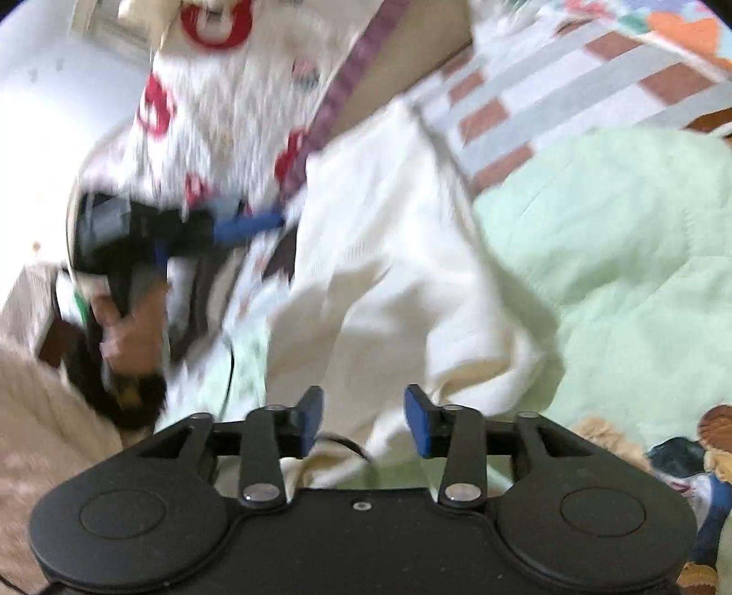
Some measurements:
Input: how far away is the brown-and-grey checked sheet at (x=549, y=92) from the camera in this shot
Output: 286 mm
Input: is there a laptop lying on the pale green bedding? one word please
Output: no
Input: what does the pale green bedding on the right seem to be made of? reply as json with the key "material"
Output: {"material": "fabric"}
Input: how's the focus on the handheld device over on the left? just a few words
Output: quite blurry, out of focus
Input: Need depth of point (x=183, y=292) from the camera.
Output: 866 mm
